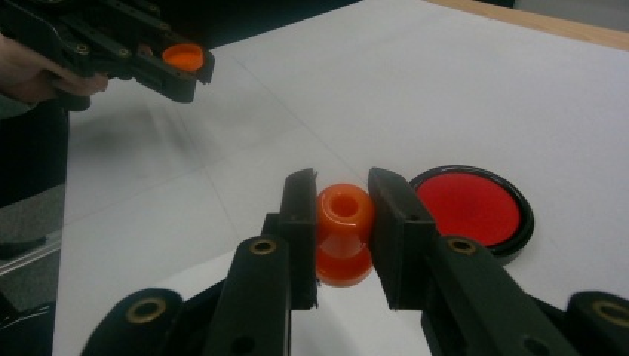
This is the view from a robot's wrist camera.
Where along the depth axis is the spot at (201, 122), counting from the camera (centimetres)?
31.1 cm

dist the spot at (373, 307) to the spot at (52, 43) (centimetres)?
25.0 cm

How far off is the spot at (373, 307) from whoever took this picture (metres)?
0.161 m

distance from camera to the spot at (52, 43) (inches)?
8.0 in

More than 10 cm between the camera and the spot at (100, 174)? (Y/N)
Y

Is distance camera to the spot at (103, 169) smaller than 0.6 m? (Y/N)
Y

